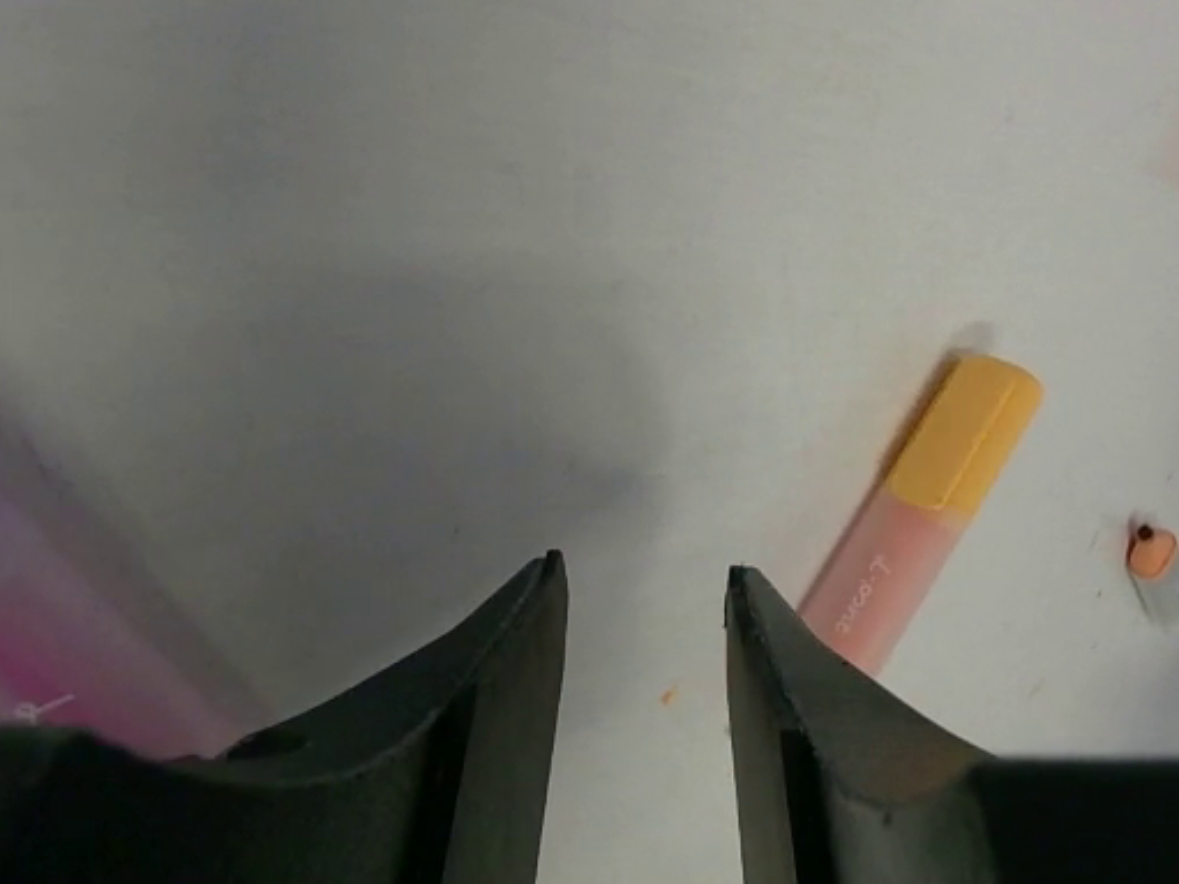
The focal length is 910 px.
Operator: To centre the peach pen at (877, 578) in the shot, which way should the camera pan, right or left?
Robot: Right.
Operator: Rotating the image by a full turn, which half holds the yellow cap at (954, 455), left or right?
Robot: Right.
